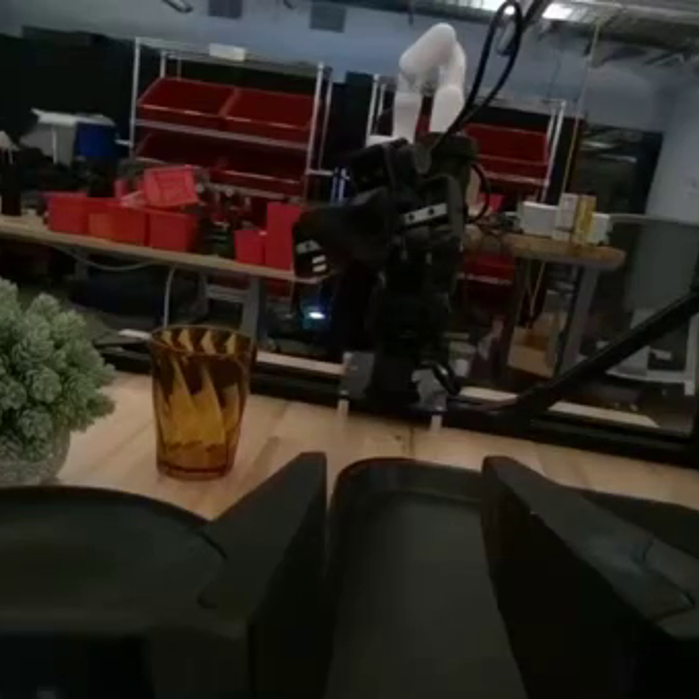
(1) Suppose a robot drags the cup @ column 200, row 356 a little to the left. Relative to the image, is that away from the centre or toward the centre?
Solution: away from the centre
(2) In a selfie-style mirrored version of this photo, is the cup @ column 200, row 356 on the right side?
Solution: yes
